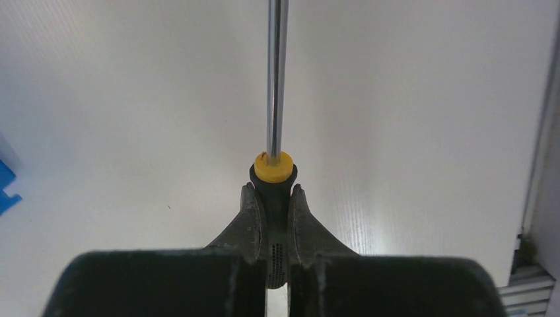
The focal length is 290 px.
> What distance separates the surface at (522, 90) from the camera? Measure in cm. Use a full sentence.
Seen from the camera, the surface at (522, 90) lies at a depth of 28.5 centimeters.
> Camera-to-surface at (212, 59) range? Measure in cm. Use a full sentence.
From the lens, the surface at (212, 59) is about 26.1 centimeters away.
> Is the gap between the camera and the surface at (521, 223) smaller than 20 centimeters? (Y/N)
N
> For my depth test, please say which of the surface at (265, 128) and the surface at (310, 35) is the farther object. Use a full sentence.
Seen from the camera, of the surface at (265, 128) and the surface at (310, 35) the further one is the surface at (265, 128).
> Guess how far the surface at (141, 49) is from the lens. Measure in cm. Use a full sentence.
The surface at (141, 49) sits 25.5 centimeters from the camera.
